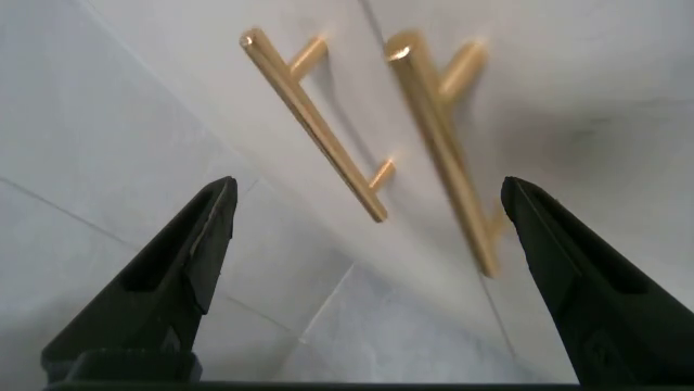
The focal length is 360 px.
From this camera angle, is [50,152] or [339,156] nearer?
[339,156]

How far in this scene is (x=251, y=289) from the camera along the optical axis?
705mm

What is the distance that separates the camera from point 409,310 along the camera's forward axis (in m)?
0.773

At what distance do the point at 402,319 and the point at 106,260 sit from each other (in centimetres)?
56.4

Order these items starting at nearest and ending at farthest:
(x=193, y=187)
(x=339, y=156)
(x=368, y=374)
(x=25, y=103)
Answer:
1. (x=339, y=156)
2. (x=25, y=103)
3. (x=193, y=187)
4. (x=368, y=374)

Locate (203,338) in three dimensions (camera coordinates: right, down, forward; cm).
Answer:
(-27.0, 27.4, 67.3)

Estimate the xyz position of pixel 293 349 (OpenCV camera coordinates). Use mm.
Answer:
(-125, 373, 854)

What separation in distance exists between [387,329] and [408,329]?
48 mm

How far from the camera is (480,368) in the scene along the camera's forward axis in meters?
0.651

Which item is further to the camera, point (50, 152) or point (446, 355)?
point (446, 355)

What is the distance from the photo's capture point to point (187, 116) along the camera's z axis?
1.682 ft

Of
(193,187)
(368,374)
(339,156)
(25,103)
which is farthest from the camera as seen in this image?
(368,374)

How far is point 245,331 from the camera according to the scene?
736 millimetres

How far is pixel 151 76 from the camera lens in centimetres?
46.5

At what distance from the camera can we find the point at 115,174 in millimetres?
479

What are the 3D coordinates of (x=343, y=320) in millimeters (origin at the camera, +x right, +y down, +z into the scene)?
(-5, 298, 835)

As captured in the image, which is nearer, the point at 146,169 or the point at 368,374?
the point at 146,169

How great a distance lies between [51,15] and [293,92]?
39.9cm

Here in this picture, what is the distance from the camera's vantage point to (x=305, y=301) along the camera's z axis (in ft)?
2.699

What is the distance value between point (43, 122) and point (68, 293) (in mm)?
242

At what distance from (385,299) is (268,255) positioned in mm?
292

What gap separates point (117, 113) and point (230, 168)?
0.178 m

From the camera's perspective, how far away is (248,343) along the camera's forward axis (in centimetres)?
75.4
